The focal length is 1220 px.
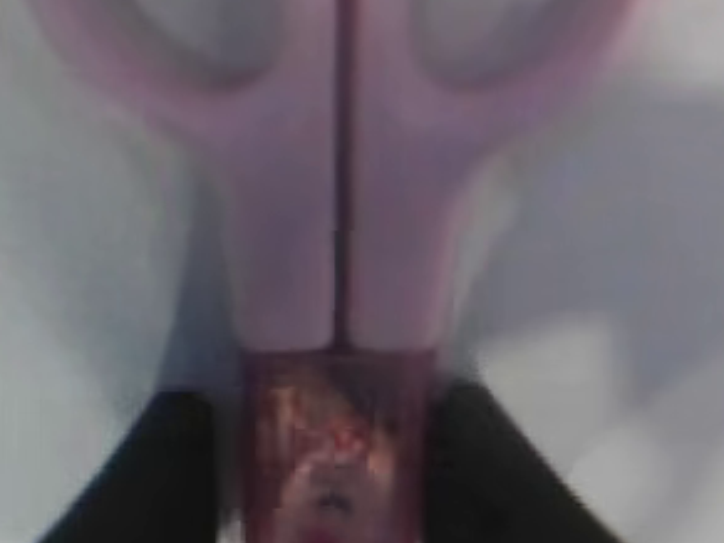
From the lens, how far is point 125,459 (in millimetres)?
102

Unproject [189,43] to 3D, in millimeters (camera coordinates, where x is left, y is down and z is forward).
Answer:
(14, -19, 100)

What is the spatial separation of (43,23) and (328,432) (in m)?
0.043

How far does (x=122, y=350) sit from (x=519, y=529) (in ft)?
0.134

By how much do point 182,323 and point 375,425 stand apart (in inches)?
0.78

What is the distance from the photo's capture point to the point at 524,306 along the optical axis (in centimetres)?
11.4

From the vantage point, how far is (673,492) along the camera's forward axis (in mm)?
124

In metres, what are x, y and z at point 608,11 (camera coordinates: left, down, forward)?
(-0.021, -0.022, 0.101)

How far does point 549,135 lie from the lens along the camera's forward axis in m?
0.107

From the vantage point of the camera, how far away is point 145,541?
0.090 metres

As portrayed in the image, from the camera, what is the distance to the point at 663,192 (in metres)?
0.110

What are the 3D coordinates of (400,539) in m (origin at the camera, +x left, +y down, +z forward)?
(-0.003, 0.024, 0.114)

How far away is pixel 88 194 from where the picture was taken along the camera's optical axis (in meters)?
0.106

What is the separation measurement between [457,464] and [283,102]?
33 millimetres

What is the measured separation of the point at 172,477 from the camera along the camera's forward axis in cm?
9.9

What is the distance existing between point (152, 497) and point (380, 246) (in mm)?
28

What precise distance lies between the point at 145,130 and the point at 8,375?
0.091 feet

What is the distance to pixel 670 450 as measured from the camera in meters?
0.122
